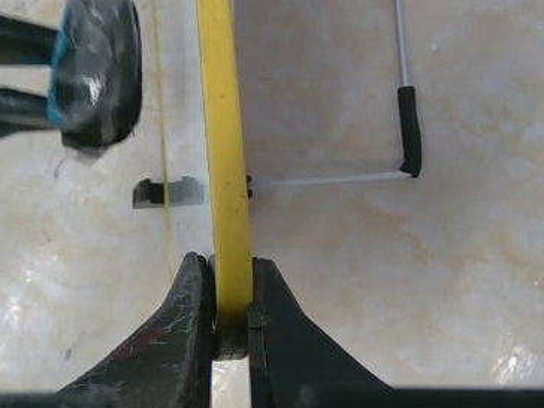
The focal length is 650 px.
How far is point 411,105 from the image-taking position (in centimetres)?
37.6

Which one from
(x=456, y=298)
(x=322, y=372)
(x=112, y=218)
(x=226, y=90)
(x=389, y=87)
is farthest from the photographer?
(x=112, y=218)

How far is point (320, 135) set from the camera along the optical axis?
0.389 meters

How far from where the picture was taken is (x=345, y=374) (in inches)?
3.29

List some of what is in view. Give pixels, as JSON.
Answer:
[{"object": "wire stand", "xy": [410, 130]}]

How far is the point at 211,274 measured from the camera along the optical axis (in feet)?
0.433

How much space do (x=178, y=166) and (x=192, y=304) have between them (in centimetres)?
30.5

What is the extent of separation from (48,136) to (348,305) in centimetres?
23.3

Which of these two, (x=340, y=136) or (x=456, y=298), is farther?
(x=340, y=136)

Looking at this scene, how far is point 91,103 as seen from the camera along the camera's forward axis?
0.153 meters

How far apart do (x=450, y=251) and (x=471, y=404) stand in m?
0.338

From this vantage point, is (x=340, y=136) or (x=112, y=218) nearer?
(x=340, y=136)

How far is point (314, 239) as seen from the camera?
38.1 cm

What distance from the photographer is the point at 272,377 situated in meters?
0.082

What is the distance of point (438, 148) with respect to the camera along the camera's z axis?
1.212 feet

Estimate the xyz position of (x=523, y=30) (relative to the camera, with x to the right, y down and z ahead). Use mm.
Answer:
(143, -99, 365)

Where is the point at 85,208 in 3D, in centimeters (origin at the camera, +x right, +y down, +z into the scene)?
(-12.3, 0.3, 42.4)
